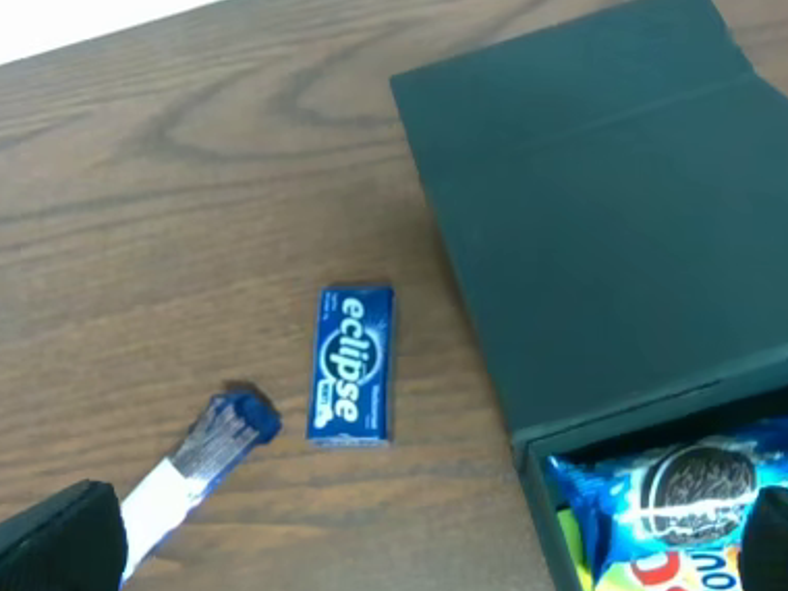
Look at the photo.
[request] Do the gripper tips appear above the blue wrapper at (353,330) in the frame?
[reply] No
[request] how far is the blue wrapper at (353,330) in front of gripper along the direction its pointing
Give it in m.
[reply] 0.22 m
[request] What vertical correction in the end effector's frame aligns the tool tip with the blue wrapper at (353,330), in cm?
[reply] Down by 10 cm
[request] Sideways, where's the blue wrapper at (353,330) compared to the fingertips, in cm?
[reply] Left by 4 cm
